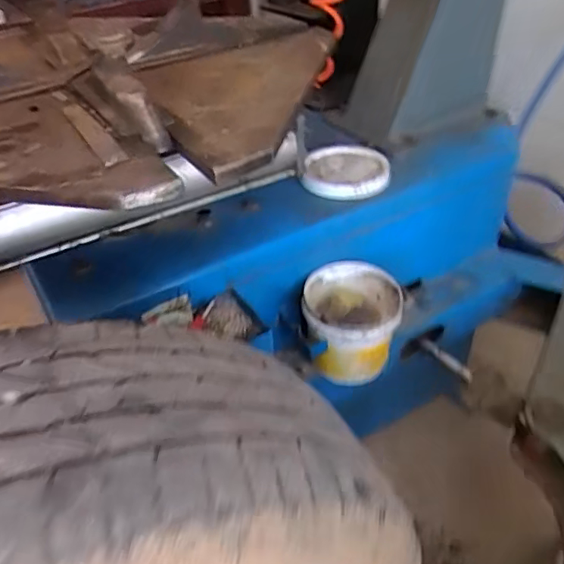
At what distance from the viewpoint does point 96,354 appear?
35.4cm

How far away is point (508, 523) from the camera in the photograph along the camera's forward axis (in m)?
0.89

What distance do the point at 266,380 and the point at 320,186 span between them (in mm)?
407

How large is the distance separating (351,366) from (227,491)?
429 millimetres

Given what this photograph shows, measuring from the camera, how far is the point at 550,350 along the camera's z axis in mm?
904

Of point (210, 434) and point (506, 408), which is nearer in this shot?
point (210, 434)

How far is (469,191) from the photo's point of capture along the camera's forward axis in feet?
2.68

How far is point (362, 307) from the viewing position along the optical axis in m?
0.73

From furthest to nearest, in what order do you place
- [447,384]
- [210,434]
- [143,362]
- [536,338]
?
[447,384]
[536,338]
[143,362]
[210,434]

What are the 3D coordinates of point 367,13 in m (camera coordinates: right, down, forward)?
(0.148, -0.467, 0.993)

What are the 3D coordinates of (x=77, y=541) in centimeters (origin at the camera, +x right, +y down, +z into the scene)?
(-9.6, 12.2, 25.2)

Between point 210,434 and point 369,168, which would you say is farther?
point 369,168

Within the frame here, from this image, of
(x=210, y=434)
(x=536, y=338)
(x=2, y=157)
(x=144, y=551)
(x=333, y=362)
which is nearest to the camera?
(x=144, y=551)

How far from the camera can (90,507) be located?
263 millimetres

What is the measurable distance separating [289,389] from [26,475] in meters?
0.20

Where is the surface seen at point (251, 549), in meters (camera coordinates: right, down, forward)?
(-0.017, 0.146, 0.296)

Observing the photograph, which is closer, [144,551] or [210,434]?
[144,551]

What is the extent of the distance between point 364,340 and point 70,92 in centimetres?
42.5

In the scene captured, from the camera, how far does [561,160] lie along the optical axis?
125.6cm

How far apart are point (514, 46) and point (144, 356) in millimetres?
1215

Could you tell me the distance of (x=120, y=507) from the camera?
0.27m

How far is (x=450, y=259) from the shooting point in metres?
0.88

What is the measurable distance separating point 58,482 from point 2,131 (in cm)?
37.5
